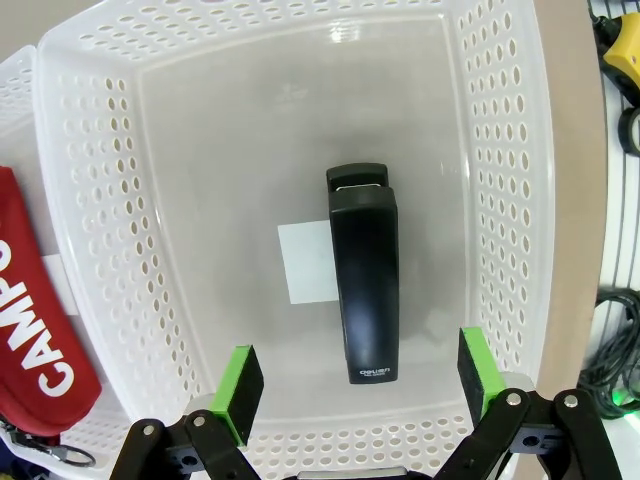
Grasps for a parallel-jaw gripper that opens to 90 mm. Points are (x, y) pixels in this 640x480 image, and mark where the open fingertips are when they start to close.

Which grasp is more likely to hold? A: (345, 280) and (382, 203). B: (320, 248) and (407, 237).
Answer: B

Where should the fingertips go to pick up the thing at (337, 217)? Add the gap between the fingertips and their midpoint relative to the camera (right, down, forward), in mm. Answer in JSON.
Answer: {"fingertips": [[318, 287], [412, 279]], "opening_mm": 50, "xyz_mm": [24, 20, 190]}

